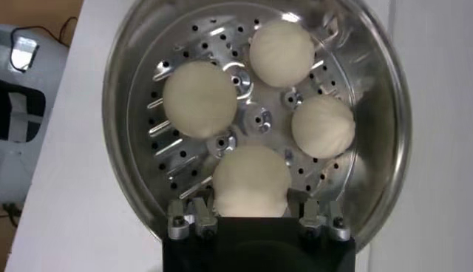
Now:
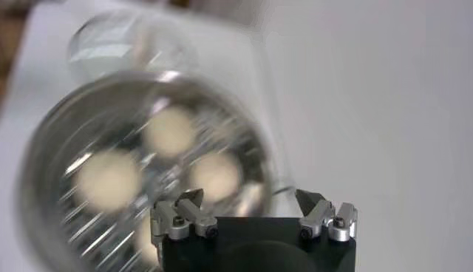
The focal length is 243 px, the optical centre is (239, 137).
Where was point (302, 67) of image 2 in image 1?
[439, 11]
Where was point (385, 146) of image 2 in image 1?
out of view
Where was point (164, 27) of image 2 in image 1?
out of view
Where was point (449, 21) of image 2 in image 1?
out of view
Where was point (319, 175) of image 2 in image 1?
[413, 158]
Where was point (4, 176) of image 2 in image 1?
[74, 76]
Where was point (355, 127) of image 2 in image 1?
out of view
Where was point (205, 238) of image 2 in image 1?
on the gripper
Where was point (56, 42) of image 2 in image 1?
out of view
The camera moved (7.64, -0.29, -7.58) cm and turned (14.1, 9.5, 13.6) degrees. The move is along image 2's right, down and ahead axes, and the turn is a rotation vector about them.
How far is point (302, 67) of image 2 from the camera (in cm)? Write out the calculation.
In image 1: (439, 11)
Lens distortion: small
With the camera's turn undone = (439, 11) rotated by (-14.1, -9.5, -13.6) degrees = (343, 57)
Shift in x = 343 − 302 = 41 px
Pixels from centre = 343 − 239 = 104 px
Depth = (focal length × move right − pixels from centre × move ahead) / shift = (243 × 7.64 − 104 × (-7.58)) / 41 = (1856.52 − (-788.32)) / 41 = 2644.84 / 41 = 64.5 cm
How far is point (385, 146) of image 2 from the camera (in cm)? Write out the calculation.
In image 1: out of view, so can't triangulate
Depth by eye ≈ 41.4 cm
